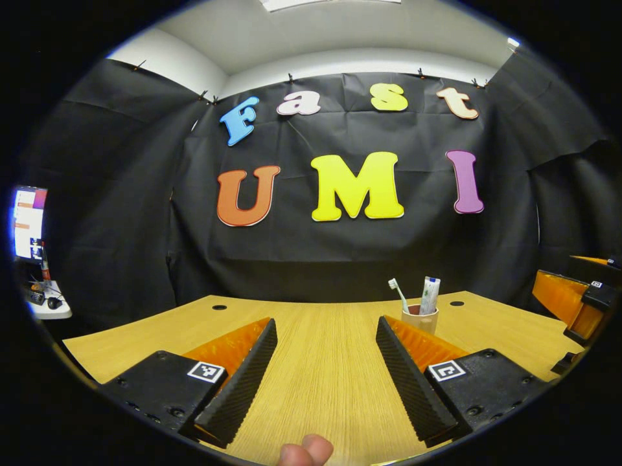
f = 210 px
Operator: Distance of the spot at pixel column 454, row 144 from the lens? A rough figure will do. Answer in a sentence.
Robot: The spot at pixel column 454, row 144 appears at a camera distance of 19 in.
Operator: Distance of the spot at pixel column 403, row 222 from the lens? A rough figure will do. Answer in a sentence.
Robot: The spot at pixel column 403, row 222 appears at a camera distance of 20 in.
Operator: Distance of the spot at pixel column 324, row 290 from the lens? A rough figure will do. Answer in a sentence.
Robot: The spot at pixel column 324, row 290 appears at a camera distance of 22 in.
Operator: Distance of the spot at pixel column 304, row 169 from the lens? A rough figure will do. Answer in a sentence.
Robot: The spot at pixel column 304, row 169 appears at a camera distance of 23 in.
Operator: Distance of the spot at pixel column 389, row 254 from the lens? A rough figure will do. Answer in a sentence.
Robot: The spot at pixel column 389, row 254 appears at a camera distance of 21 in.
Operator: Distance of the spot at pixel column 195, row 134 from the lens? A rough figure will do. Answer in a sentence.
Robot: The spot at pixel column 195, row 134 appears at a camera distance of 26 in.
